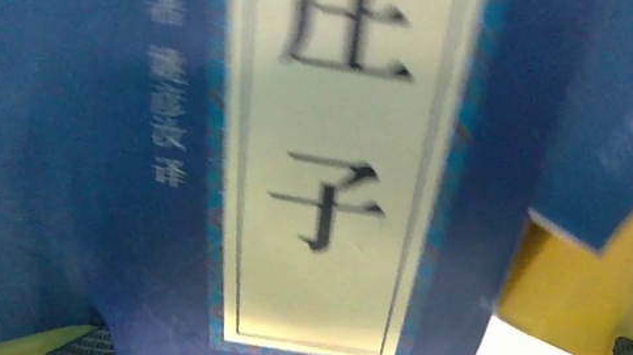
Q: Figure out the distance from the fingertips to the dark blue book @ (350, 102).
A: 4.9 centimeters
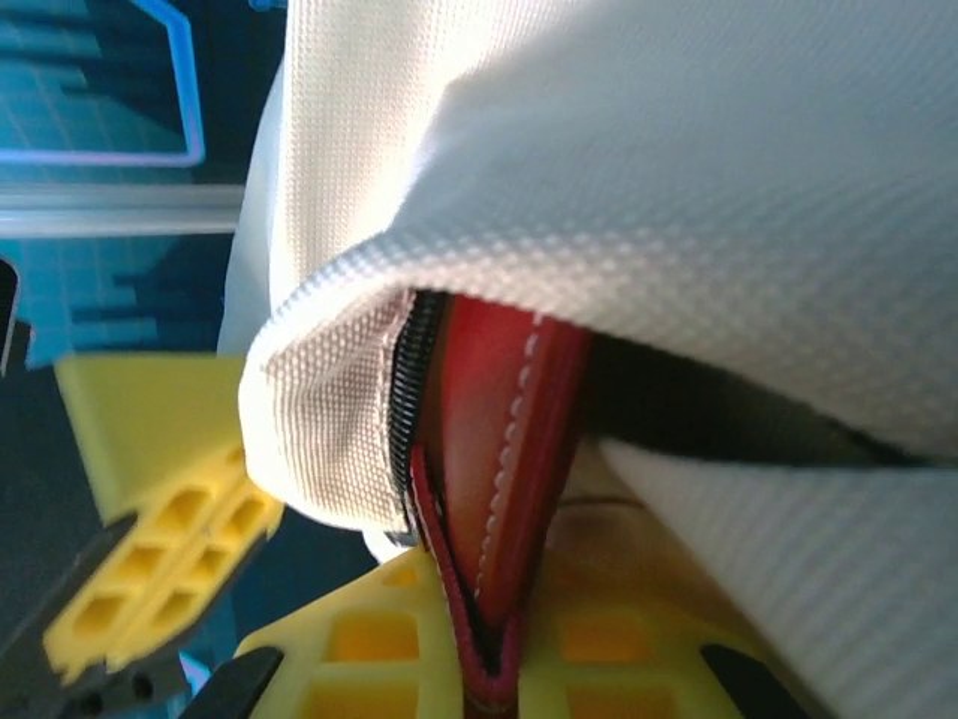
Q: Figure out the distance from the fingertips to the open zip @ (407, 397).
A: 3.2 centimeters
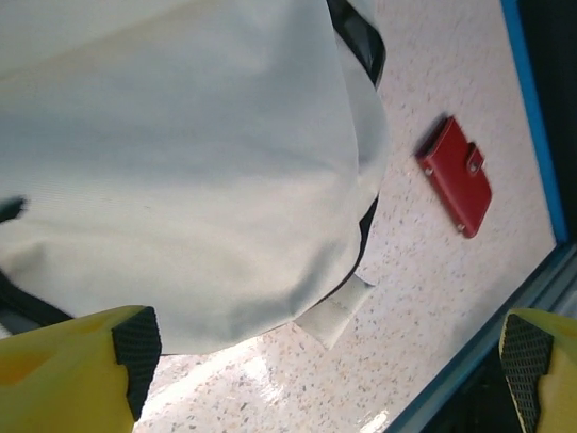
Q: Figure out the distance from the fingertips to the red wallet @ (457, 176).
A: 34.2 centimeters
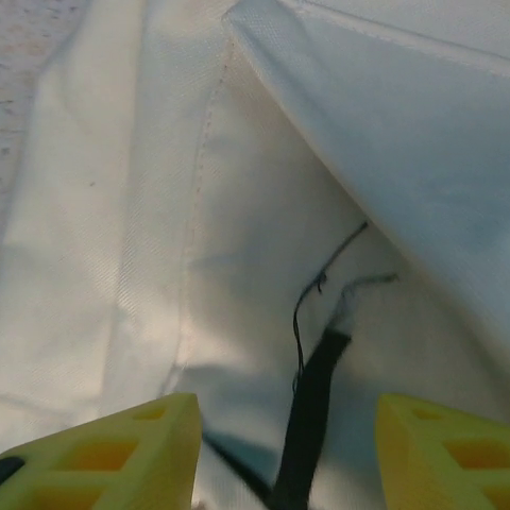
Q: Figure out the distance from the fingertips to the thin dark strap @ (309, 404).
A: 4.7 centimeters
